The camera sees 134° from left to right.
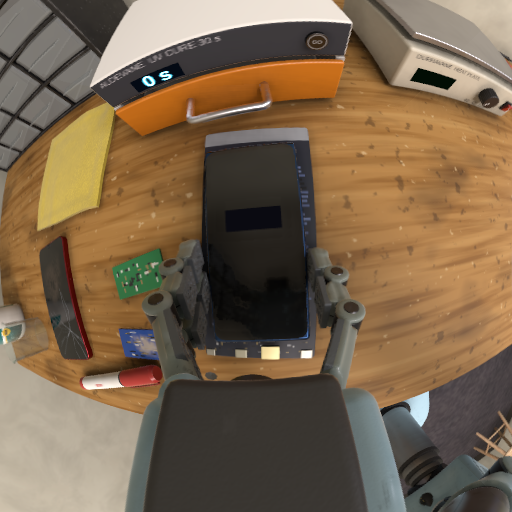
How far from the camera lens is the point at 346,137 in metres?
0.159

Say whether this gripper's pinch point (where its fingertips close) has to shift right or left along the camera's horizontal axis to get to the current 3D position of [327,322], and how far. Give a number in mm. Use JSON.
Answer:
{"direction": "right", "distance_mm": 37}

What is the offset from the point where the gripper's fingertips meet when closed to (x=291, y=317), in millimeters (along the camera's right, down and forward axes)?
(25, 35, 3)

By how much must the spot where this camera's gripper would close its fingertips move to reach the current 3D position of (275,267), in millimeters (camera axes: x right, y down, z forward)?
(13, -1, 5)

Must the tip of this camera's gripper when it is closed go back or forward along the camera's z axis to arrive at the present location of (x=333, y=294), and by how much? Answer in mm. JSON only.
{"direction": "back", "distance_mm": 42}

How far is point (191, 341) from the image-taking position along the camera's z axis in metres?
0.113

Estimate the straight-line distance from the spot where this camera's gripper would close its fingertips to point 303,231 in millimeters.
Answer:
42

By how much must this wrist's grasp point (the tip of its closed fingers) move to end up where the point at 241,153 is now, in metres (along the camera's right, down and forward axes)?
(-0.011, -0.087, 0.009)

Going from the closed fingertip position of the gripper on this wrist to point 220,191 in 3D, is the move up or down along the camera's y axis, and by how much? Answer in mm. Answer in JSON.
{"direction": "up", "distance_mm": 56}

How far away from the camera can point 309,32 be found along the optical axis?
8.5 centimetres

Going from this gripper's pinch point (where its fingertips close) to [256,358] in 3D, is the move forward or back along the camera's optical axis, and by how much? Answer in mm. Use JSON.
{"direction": "forward", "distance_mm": 20}

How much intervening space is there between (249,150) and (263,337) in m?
0.140

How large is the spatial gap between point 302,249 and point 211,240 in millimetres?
65

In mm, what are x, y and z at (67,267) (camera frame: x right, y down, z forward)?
(-216, 13, 185)

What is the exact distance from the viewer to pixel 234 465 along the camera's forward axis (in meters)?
0.020

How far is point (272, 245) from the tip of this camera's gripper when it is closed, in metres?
0.020

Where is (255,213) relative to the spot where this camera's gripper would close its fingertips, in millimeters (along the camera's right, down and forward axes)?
(0, -38, 7)

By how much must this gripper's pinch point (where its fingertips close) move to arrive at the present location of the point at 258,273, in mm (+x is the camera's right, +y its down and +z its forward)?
(2, 4, 6)

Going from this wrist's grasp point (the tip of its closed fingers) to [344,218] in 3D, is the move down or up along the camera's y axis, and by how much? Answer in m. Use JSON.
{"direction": "up", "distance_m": 0.038}

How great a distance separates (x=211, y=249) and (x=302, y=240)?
6.5cm
